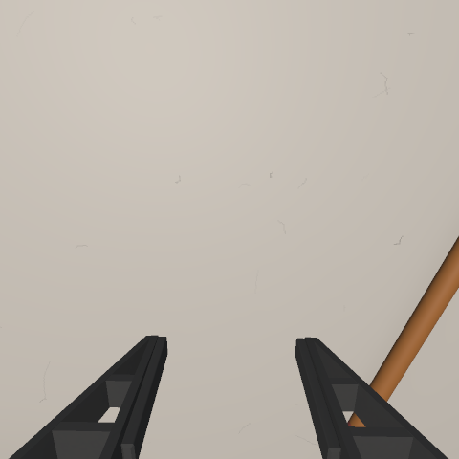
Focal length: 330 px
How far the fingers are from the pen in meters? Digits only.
0.071
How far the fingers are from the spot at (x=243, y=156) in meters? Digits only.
0.054
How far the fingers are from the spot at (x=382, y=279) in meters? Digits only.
0.057
